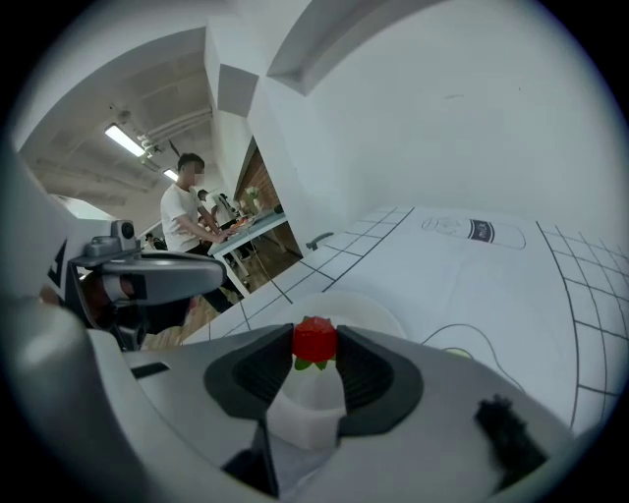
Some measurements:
Of the spot at pixel x=326, y=207 and the strawberry at pixel x=315, y=338, the one with the larger depth is the spot at pixel x=326, y=207.
Of the spot at pixel x=345, y=293 and the spot at pixel x=249, y=309, the one sitting further away is the spot at pixel x=249, y=309.
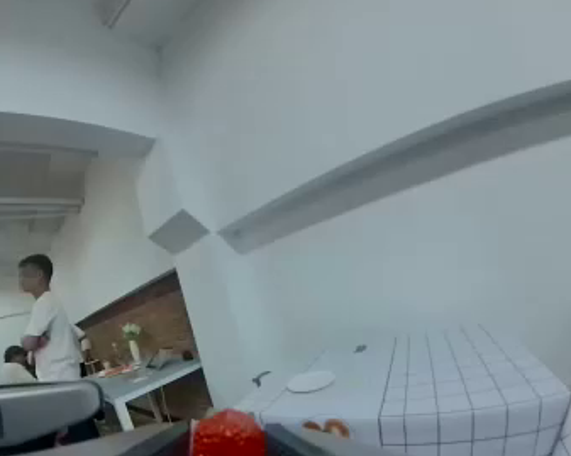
Of the strawberry at pixel x=229, y=450 and the spot at pixel x=65, y=402, the one with the larger depth is the spot at pixel x=65, y=402.
Of the spot at pixel x=222, y=346 and the spot at pixel x=187, y=389, the one sitting further away is the spot at pixel x=187, y=389.
